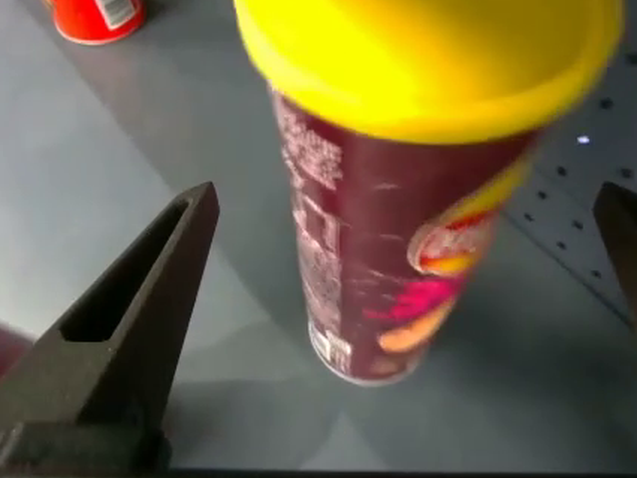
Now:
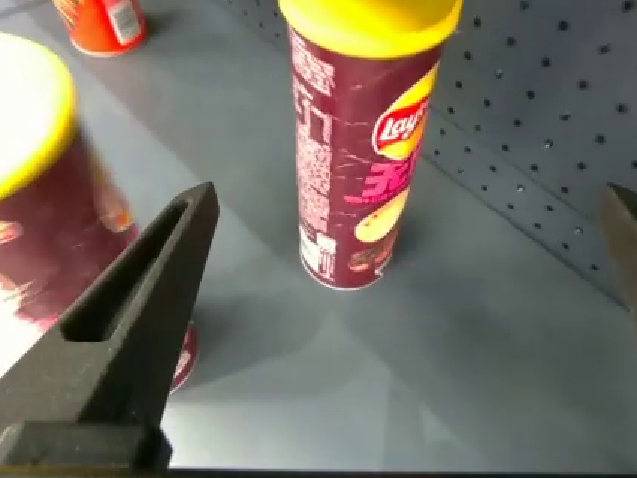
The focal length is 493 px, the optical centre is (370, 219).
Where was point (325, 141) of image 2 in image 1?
[328, 246]
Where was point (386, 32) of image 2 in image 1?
[453, 99]
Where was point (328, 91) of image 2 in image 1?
[329, 183]
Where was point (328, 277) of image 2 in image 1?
[342, 369]
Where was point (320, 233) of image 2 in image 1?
[331, 332]
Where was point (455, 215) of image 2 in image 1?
[516, 278]
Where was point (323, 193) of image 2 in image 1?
[332, 299]
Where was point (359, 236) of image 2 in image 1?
[384, 345]
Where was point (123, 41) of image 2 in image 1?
[113, 26]
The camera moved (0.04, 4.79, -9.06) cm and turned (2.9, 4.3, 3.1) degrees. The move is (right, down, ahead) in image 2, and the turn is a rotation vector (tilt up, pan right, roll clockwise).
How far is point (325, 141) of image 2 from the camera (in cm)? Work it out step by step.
In image 1: (328, 246)
Lens distortion: small
With the camera's turn undone = (328, 246) rotated by (-2.9, -4.3, -3.1) degrees = (292, 275)
Disparity in y = 275 − 141 = 134 px
Pixels from centre = 275 − 219 = 56 px
Depth = (focal length × move down − pixels from centre × move ahead) / disparity = (493 × 4.79 − 56 × (-9.06)) / 134 = (2361.47 − (-507.36)) / 134 = 2868.83 / 134 = 21.4 cm
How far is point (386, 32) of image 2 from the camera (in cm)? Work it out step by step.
In image 1: (453, 99)
Lens distortion: small
With the camera's turn undone = (453, 99) rotated by (-2.9, -4.3, -3.1) degrees = (409, 123)
Disparity in y = 123 − 32 = 91 px
Pixels from centre = 123 − 219 = -96 px
Depth = (focal length × move down − pixels from centre × move ahead) / disparity = (493 × 4.79 − (-96) × (-9.06)) / 91 = (2361.47 − 869.76) / 91 = 1491.71 / 91 = 16.4 cm
